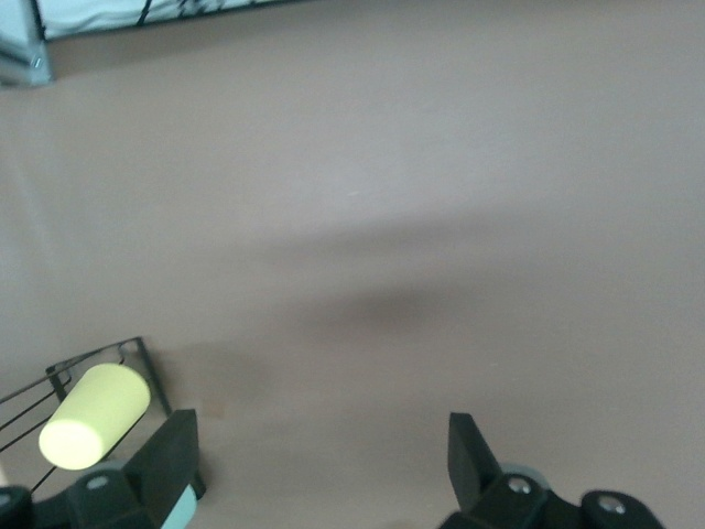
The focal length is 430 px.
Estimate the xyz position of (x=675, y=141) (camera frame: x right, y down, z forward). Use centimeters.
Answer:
(34.7, -13.5, 45.7)

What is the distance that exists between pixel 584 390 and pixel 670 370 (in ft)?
0.327

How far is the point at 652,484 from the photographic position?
0.515 meters

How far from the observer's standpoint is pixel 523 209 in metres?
0.479

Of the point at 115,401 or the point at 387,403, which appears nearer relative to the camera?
the point at 115,401

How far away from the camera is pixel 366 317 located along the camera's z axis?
510 millimetres

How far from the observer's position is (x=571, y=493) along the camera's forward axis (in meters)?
0.523

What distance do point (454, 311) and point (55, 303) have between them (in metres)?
0.495

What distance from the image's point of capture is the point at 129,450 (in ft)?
1.820

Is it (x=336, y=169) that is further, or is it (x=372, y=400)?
(x=372, y=400)

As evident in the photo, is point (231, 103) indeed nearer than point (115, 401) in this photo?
No

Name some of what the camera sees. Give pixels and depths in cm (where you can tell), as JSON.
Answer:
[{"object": "rack", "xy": [66, 380]}, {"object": "yellow cup", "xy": [93, 417], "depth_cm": 40.2}]

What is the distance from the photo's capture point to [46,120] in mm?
499

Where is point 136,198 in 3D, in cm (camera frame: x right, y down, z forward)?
(-26.2, -8.0, 50.7)

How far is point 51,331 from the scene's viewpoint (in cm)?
53.8

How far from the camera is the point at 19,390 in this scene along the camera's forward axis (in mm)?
548

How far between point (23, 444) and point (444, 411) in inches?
21.81

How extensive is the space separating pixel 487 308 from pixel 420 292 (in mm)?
80
